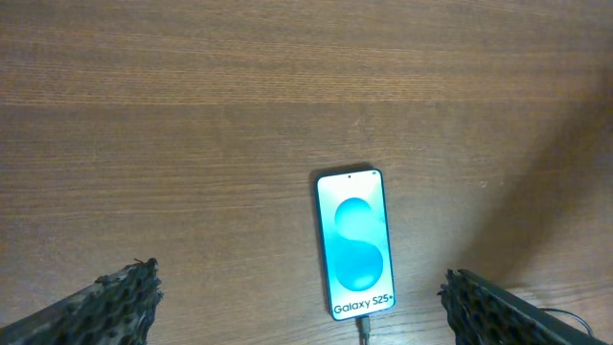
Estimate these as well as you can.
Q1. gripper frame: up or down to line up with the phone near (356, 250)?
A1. The gripper should go down.

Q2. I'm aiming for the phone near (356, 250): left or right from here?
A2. My answer: right.

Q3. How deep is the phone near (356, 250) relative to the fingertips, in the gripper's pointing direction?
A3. The phone near (356, 250): 190 millimeters.

